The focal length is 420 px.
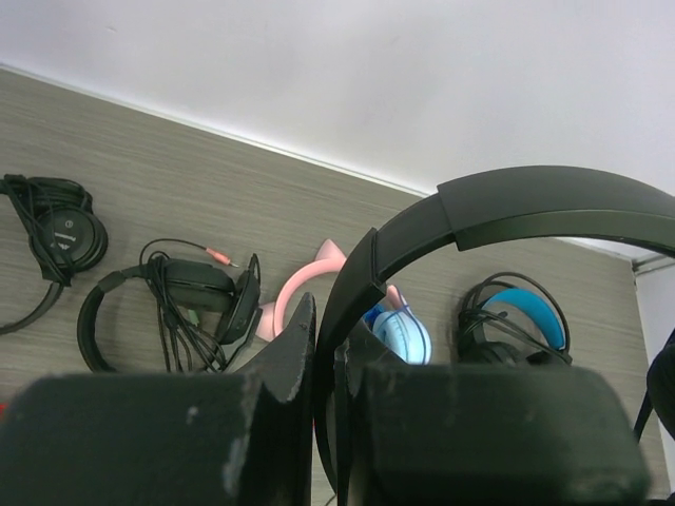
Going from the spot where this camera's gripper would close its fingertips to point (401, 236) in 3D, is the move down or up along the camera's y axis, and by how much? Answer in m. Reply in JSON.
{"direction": "up", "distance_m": 0.022}

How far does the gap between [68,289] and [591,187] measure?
20.45 inches

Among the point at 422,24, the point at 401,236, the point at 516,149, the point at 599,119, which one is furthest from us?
the point at 516,149

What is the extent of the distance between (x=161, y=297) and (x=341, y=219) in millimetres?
282

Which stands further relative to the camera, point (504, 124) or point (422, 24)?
point (504, 124)

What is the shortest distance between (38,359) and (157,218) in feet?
0.66

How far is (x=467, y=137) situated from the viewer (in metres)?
0.57

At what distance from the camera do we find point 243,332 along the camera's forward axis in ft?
1.52

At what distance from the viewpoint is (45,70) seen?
1.730 ft

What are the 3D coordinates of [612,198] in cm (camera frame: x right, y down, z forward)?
(4.8, -1.0, 7.3)

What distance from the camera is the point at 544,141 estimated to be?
21.92 inches

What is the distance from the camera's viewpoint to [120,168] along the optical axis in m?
0.53

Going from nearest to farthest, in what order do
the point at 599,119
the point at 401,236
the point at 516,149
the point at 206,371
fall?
the point at 401,236
the point at 206,371
the point at 599,119
the point at 516,149

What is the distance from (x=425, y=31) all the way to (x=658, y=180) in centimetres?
44.1

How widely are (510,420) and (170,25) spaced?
21.12 inches

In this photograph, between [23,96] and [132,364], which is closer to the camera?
[132,364]

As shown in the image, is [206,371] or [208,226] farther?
[208,226]

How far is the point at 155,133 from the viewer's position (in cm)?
55.9

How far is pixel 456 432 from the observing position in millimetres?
31

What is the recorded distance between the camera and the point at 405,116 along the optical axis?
1.781 ft

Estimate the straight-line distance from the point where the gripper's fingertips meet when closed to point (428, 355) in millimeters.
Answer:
398

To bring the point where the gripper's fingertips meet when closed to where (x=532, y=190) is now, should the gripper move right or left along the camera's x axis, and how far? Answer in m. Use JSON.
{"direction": "right", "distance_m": 0.040}

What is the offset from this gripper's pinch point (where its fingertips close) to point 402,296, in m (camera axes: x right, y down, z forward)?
(0.097, 0.043, 0.459)

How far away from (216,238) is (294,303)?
13.2 centimetres

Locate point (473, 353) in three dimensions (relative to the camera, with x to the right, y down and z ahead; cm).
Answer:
(18.1, 13.2, 55.4)

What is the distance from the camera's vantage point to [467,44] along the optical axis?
436mm

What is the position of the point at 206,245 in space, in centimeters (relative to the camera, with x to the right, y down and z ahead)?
(-17.0, -1.3, 53.1)
